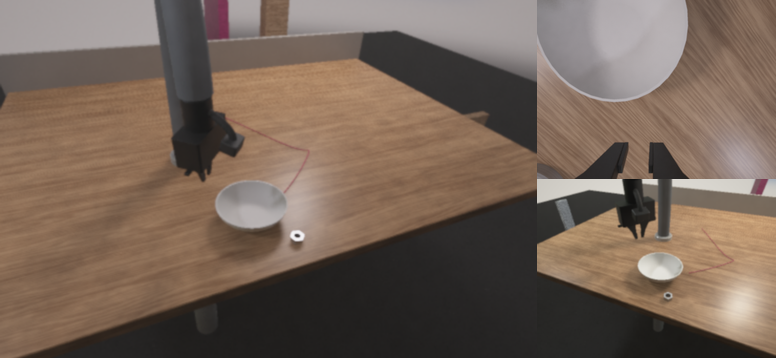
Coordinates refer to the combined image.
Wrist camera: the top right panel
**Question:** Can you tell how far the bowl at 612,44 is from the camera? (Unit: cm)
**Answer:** 20.0 cm

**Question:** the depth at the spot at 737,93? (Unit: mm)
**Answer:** 210 mm

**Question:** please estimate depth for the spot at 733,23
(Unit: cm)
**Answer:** 18.8 cm

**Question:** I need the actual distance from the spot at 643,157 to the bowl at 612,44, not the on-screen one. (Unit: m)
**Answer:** 0.174 m

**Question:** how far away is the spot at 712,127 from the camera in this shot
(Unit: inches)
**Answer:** 8.8 in

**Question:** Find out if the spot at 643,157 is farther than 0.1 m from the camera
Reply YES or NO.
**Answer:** YES

